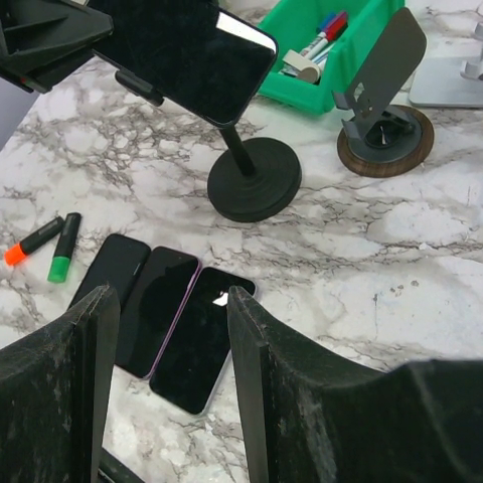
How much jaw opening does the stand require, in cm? 11.2cm
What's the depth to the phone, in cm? 27.6cm
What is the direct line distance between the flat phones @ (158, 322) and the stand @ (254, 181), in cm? 19.3cm
